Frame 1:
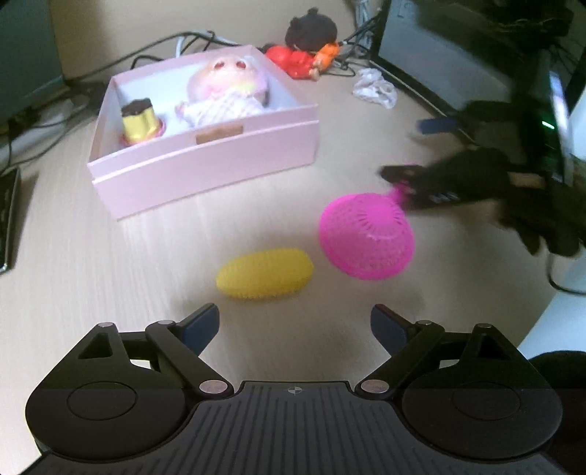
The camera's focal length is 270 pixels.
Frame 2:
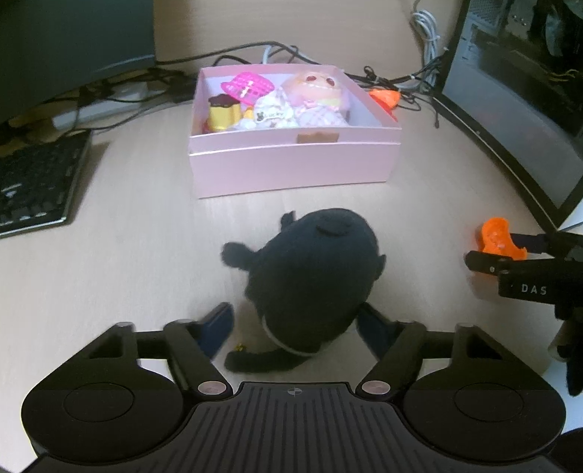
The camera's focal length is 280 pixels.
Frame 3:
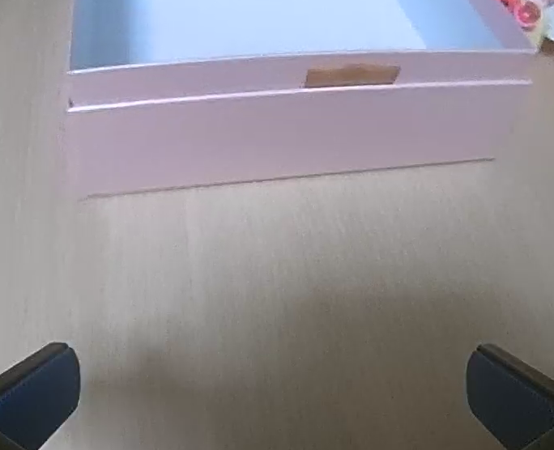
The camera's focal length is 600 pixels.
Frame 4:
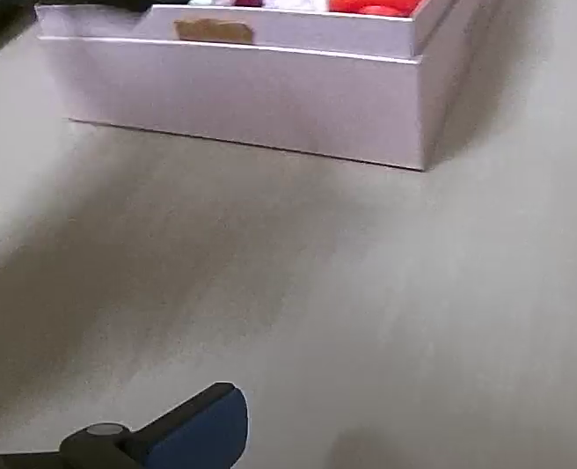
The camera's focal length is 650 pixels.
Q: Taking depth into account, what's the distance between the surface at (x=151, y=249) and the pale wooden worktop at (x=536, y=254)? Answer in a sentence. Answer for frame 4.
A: The distance from the surface at (x=151, y=249) to the pale wooden worktop at (x=536, y=254) is 14.9 cm.
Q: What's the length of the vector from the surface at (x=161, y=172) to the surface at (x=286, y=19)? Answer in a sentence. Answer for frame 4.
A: The surface at (x=161, y=172) and the surface at (x=286, y=19) sit about 9.3 cm from each other.
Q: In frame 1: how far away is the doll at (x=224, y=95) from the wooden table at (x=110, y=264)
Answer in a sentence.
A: Going straight from the wooden table at (x=110, y=264) to the doll at (x=224, y=95) covers 18.8 cm.
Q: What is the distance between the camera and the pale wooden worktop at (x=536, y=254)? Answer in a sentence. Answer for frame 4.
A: The estimated depth of the pale wooden worktop at (x=536, y=254) from the camera is 22.5 cm.
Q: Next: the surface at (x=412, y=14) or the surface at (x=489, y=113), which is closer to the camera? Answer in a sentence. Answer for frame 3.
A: Between the surface at (x=412, y=14) and the surface at (x=489, y=113), the one that comes first in depth is the surface at (x=489, y=113).
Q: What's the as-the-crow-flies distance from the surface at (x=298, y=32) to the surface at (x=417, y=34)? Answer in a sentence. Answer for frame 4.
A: The real-world distance between the surface at (x=298, y=32) and the surface at (x=417, y=34) is approximately 4.7 cm.
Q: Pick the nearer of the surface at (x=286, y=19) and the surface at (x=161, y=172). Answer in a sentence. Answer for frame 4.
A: Of the two, the surface at (x=286, y=19) and the surface at (x=161, y=172), the one nearest the camera is the surface at (x=286, y=19).
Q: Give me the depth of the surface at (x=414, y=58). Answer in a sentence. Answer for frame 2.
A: Relative to the camera, the surface at (x=414, y=58) sits at a depth of 45.8 cm.
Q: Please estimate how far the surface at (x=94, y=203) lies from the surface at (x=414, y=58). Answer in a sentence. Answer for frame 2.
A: Going straight from the surface at (x=94, y=203) to the surface at (x=414, y=58) covers 62.1 cm.
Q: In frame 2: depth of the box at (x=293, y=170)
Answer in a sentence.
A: The distance from the camera to the box at (x=293, y=170) is 25.1 cm.
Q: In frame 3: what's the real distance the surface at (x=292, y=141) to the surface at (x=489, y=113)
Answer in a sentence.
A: The distance from the surface at (x=292, y=141) to the surface at (x=489, y=113) is 9.2 cm.
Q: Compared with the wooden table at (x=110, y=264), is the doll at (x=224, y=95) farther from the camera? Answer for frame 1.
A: yes
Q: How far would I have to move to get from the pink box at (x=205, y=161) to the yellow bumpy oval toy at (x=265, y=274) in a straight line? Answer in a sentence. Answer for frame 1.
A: A straight line from the pink box at (x=205, y=161) to the yellow bumpy oval toy at (x=265, y=274) would be 10.6 cm long.
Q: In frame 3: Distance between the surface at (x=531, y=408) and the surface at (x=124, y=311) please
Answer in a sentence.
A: Between the surface at (x=531, y=408) and the surface at (x=124, y=311), the distance is 15.7 cm.
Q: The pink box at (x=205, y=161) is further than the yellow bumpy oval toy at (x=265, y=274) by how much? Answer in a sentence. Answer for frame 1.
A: The pink box at (x=205, y=161) sits deeper in the scene than the yellow bumpy oval toy at (x=265, y=274), by 2.9 cm.
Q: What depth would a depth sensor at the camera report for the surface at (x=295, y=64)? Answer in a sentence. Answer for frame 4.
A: Seen from the camera, the surface at (x=295, y=64) lies at a depth of 25.6 cm.
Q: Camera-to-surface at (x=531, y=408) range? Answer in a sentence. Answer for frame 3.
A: The z-distance from the camera to the surface at (x=531, y=408) is 11.1 cm.
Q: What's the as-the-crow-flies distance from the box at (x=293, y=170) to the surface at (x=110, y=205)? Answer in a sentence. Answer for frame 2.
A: The vector from the box at (x=293, y=170) to the surface at (x=110, y=205) has a length of 18.8 cm.
